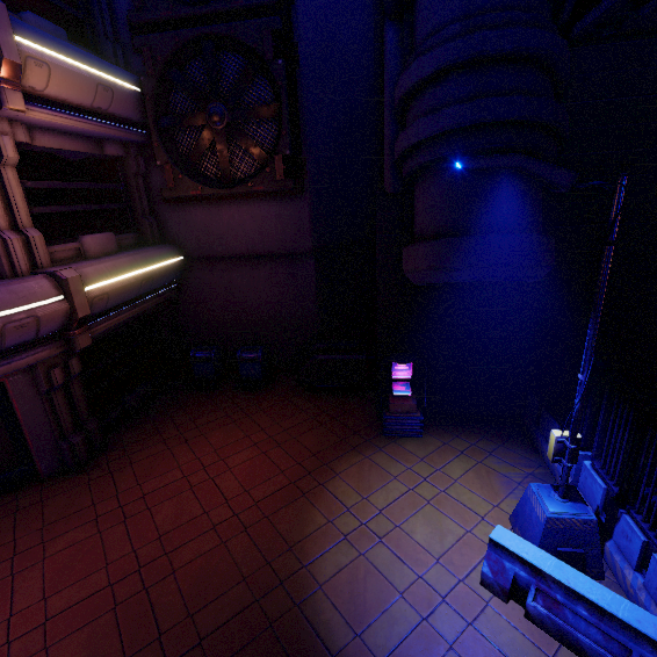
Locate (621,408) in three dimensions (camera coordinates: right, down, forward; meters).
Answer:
(4.59, 1.24, 5.89)

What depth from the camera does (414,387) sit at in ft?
31.0

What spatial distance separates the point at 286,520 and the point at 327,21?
1271 cm

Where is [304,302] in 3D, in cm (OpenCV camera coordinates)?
(-80, -88, 1237)

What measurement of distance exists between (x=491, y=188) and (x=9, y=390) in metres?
10.2

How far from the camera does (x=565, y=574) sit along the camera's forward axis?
500 cm

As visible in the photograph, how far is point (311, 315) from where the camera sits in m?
12.5

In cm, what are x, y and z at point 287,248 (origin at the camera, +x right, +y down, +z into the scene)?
(-132, -255, 1183)

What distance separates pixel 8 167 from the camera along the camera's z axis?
7.27 m

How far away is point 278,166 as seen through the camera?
10.1 metres

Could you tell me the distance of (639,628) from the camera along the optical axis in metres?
4.36

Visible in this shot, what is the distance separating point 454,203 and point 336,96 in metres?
7.12

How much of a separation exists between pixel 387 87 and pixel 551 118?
3572 millimetres

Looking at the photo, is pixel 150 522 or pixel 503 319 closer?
pixel 150 522

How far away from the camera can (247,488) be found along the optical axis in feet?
26.2

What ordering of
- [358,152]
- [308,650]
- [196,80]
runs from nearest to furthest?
[308,650] → [196,80] → [358,152]

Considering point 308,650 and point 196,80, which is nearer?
point 308,650

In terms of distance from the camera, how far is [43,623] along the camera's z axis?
5.57 m

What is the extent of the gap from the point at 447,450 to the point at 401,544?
2865mm

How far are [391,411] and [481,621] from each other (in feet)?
14.7

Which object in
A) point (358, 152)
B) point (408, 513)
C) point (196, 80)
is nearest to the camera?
point (408, 513)

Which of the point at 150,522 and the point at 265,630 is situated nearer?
the point at 265,630

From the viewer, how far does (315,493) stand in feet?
25.4
